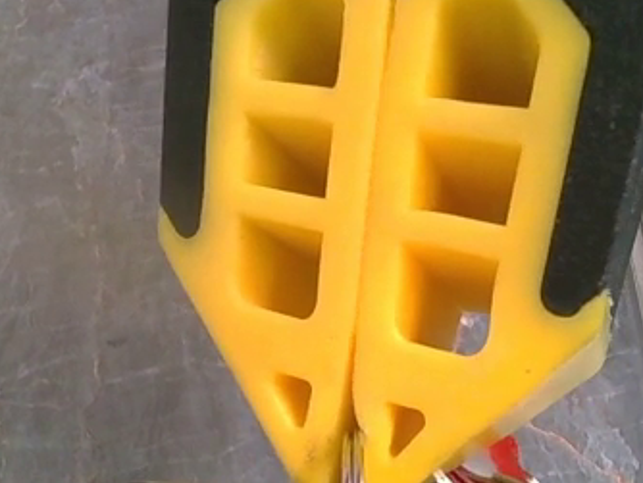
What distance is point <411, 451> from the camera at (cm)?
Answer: That's 7.8 cm.
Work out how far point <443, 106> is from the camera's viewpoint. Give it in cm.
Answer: It's roughly 7.4 cm from the lens.
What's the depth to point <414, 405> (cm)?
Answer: That's 7.8 cm.
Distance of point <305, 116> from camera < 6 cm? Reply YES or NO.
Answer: NO
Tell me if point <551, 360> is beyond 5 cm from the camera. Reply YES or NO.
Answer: YES
